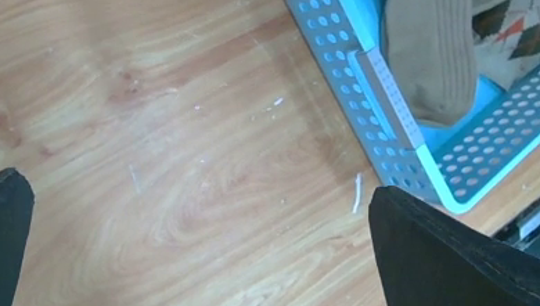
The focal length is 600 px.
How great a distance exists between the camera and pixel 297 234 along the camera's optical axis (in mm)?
490

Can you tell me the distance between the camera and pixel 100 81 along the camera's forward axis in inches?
16.00

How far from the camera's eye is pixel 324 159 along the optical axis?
1.651 feet

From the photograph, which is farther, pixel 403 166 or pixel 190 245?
pixel 403 166

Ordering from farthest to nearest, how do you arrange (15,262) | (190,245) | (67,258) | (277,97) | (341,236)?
1. (341,236)
2. (277,97)
3. (190,245)
4. (67,258)
5. (15,262)

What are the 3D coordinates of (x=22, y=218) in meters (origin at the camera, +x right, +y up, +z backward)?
(-0.060, -0.016, -0.141)

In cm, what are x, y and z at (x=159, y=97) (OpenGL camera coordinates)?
(-8.1, 4.0, -42.9)

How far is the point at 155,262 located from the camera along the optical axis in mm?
430

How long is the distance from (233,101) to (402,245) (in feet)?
1.112

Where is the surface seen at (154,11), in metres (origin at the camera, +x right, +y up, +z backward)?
(-0.085, 0.103, -0.426)

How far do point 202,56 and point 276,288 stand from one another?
19.0cm

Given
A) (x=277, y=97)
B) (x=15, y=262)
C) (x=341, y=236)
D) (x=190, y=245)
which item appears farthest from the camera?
(x=341, y=236)

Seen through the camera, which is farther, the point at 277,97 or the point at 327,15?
the point at 277,97

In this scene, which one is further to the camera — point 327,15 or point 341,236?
point 341,236

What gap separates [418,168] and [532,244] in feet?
0.755

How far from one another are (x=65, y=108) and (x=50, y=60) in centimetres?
3.4

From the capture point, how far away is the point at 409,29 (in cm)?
51.2

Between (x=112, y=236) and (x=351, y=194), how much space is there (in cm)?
20.6

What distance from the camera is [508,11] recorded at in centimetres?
54.4

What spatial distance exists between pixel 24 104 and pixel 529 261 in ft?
1.148

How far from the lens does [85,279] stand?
1.325 feet

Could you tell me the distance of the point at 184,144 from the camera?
440 millimetres

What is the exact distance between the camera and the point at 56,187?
39.2 centimetres
